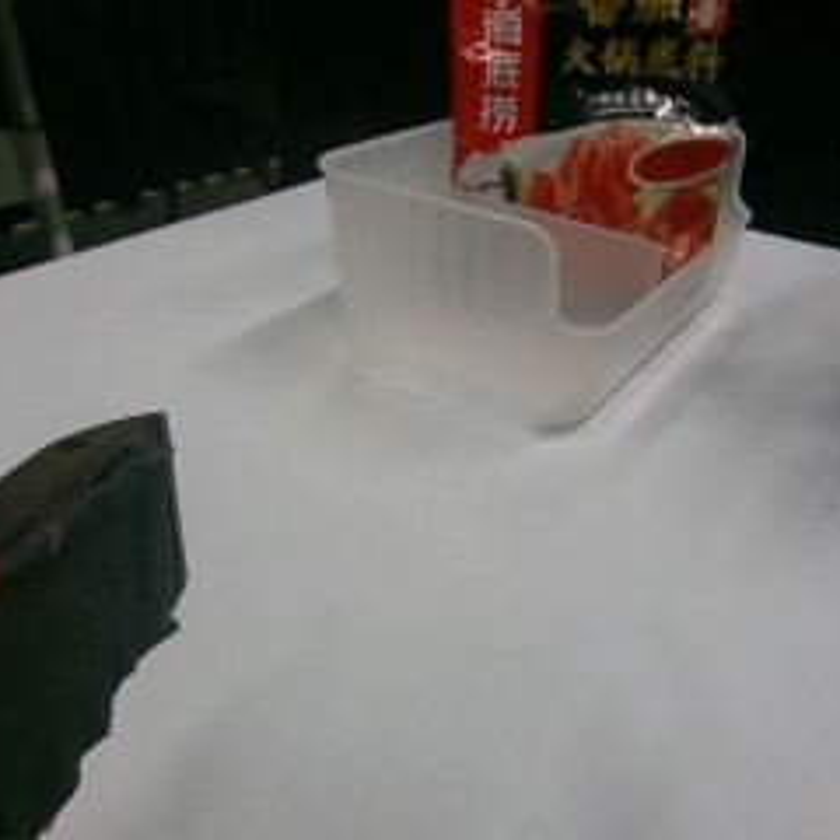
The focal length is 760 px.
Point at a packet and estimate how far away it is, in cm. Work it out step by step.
Pixel: (596, 131)
Opposite edges: (456, 140), (729, 140)
Span in pixels = 729 - 456 = 273 px
True span ≈ 13.6 cm
Depth = focal length * true span / span in pixels = 760 * 13.6 / 273 = 37.9 cm
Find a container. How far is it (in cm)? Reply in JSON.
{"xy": [509, 302], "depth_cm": 29.6}
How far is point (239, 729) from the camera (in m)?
0.203
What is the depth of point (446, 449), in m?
0.315
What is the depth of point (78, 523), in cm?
7.3
